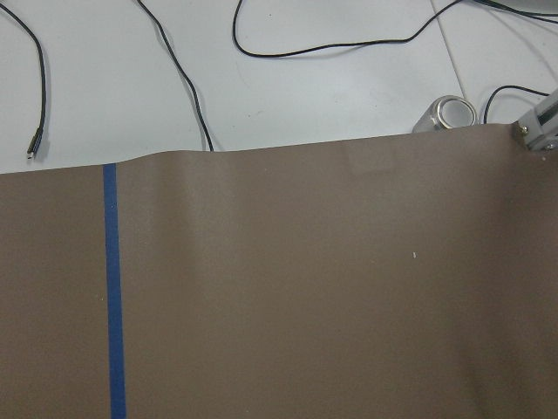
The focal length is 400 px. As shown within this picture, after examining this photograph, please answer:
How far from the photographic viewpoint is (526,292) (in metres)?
0.333

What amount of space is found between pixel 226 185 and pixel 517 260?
253mm

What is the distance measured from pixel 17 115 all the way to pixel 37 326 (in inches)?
10.91

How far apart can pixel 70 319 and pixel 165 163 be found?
137 millimetres

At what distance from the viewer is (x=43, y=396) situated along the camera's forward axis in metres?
0.276

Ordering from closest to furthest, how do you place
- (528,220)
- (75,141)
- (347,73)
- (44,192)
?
(44,192)
(528,220)
(75,141)
(347,73)

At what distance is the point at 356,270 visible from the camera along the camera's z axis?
0.326m

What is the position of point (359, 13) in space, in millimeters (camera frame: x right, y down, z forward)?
(109, -267, 547)

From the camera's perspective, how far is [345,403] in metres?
0.294

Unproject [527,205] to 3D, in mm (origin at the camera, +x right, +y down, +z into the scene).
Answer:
(220, -5, 358)

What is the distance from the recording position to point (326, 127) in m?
0.486

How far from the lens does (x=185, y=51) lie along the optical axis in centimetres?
50.0

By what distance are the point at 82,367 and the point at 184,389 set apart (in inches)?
2.88

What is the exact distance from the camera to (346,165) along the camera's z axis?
353 millimetres

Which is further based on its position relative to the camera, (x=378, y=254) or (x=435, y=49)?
(x=435, y=49)

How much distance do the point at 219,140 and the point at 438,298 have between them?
0.287 m

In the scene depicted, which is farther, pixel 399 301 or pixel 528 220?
pixel 528 220

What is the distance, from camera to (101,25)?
50.0 centimetres

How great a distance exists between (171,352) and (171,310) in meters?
0.030

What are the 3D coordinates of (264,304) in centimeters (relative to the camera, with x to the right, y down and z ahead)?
(-1.1, 7.1, 31.0)

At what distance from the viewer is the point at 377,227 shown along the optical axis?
0.339 meters

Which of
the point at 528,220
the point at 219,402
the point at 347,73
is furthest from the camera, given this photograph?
the point at 347,73

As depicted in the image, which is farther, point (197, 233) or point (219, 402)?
point (197, 233)
